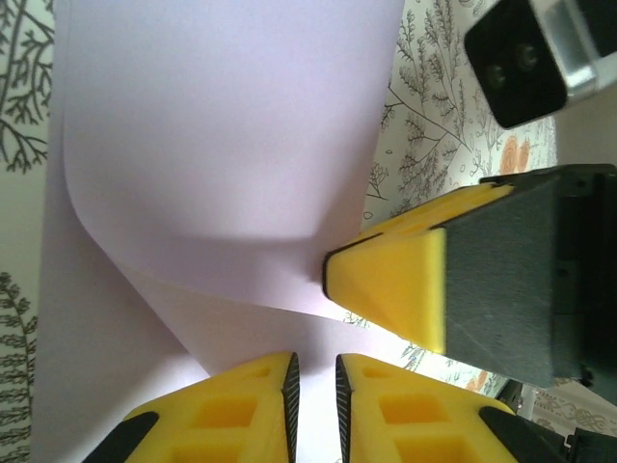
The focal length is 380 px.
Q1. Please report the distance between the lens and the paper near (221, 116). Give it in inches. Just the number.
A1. 3.6

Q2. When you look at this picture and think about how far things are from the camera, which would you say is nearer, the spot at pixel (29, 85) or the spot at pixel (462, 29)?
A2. spot at pixel (29, 85)

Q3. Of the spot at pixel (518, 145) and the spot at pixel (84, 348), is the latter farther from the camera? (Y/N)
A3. N

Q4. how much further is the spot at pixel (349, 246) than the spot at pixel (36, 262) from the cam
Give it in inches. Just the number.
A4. 2.3

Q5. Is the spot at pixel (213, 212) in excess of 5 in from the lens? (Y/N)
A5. N

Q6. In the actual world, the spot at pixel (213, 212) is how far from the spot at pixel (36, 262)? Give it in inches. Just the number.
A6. 1.5

